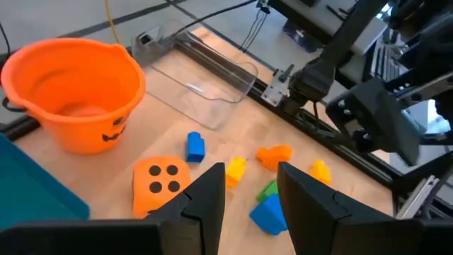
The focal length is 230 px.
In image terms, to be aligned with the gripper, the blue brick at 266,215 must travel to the left.
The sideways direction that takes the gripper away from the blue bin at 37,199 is right.
